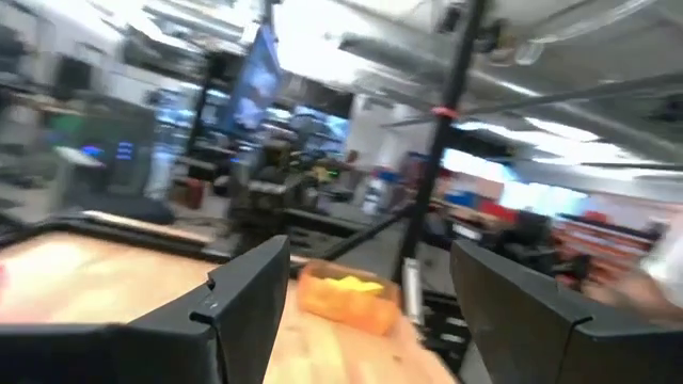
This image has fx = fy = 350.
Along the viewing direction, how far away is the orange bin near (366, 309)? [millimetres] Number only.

617

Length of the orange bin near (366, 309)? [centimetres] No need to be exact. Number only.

19

